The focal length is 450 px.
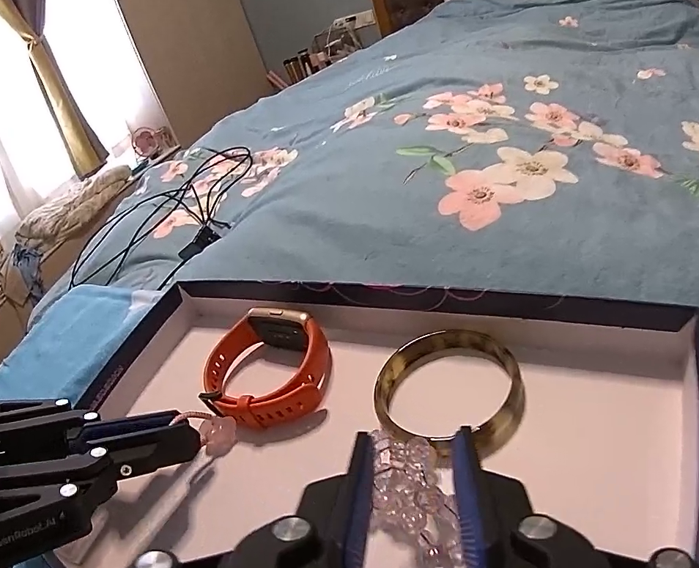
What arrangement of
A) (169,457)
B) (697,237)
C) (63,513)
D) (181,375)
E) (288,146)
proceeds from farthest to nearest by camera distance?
(288,146), (697,237), (181,375), (169,457), (63,513)

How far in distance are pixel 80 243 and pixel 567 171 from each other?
2131 mm

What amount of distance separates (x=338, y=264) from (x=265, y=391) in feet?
0.727

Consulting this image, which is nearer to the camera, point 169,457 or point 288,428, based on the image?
point 169,457

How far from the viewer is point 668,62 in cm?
72.8

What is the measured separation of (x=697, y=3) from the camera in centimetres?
102.7

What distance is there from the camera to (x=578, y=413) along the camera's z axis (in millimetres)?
152

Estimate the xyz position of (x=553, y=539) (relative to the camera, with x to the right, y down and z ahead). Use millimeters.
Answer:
(35, 44, 63)

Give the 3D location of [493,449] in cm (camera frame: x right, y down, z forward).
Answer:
(5.3, 6.2, 15.4)

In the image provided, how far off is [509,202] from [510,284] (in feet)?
0.300

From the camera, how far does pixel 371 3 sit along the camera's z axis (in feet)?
6.835

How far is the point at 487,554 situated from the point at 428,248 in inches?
13.24

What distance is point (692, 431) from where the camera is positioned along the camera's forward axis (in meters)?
0.116

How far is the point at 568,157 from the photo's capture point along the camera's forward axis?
0.428 metres

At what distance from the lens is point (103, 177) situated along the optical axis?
203.1cm

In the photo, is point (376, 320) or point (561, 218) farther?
point (561, 218)

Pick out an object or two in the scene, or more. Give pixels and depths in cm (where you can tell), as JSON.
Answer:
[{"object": "box", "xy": [697, 414], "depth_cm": 11.5}, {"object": "bead bracelet", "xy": [415, 495]}, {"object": "bangle", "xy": [448, 396]}]

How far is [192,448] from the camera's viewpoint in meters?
0.187
